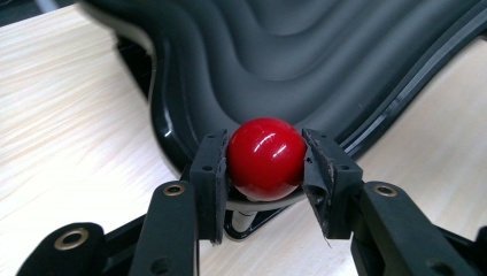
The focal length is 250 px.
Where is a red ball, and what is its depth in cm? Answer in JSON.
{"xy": [265, 152], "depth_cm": 9.0}
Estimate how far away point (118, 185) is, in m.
0.225
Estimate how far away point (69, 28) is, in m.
0.323
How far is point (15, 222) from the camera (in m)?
0.203
